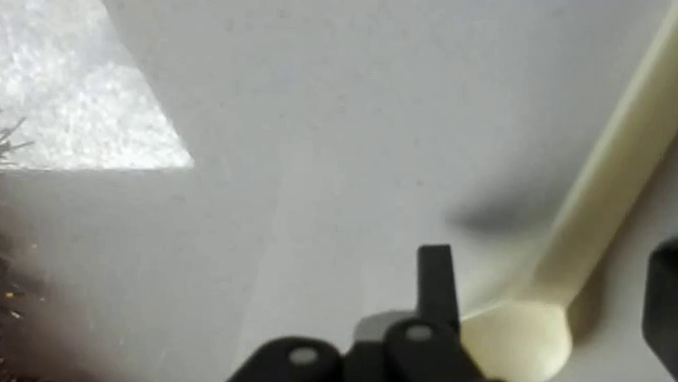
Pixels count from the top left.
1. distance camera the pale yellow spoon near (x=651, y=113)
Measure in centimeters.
12.0 cm.
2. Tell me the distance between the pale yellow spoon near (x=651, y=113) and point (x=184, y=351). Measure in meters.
0.167 m.
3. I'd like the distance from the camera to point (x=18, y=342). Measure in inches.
10.0 in.
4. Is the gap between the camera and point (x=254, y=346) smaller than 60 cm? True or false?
True.
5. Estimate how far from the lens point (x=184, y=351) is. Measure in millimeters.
240 mm.
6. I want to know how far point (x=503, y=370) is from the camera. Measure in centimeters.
17.2 cm.
